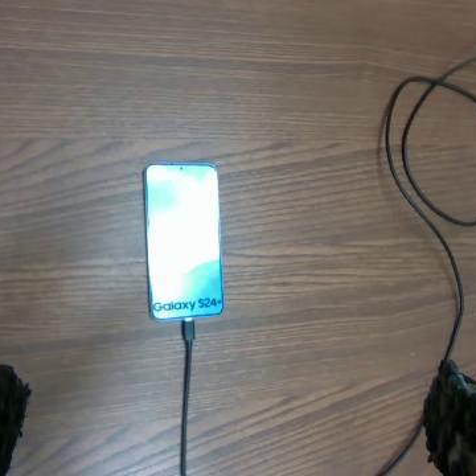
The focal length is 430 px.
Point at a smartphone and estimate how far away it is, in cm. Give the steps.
Pixel: (181, 184)
Edge pixels: (179, 163), (187, 318)
Size in the image = sqrt((187 - 179)^2 + (318 - 163)^2) = 155 px
True size: about 15.9 cm
Depth = focal length * true size / size in the image = 430 * 15.9 / 155 = 44.1 cm
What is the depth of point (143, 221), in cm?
43.9
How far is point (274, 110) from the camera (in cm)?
49.5
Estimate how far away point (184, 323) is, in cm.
44.1
